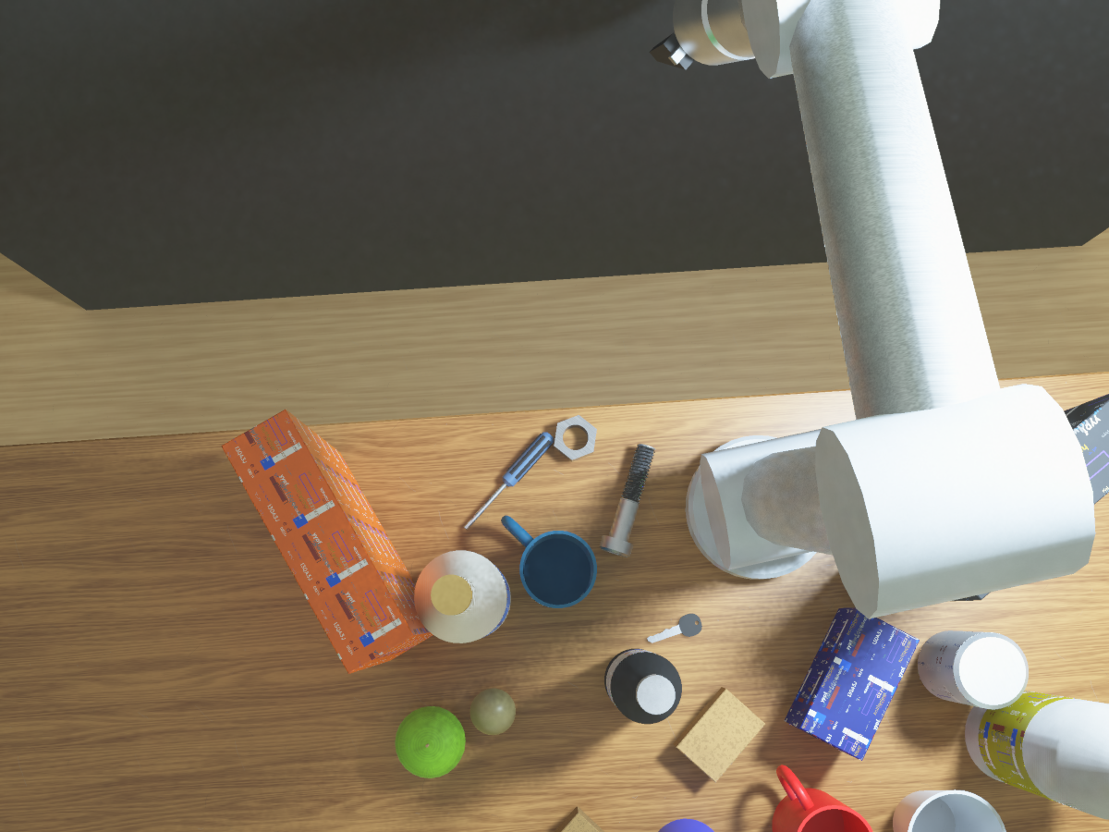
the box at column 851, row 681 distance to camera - 1.2 m
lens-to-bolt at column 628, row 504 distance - 1.3 m
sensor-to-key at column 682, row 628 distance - 1.3 m
